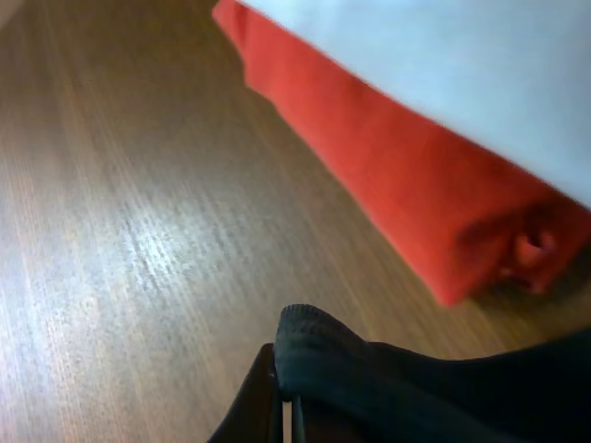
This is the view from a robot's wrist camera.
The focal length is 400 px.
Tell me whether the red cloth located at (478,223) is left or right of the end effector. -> Looks like right.
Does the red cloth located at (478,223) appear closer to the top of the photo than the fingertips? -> Yes.
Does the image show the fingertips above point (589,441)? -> Yes.
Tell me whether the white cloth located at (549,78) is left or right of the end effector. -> Looks like right.
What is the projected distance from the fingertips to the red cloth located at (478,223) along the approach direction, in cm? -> Roughly 4 centimetres.
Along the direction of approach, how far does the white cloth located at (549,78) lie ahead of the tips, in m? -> About 0.02 metres, forward only.
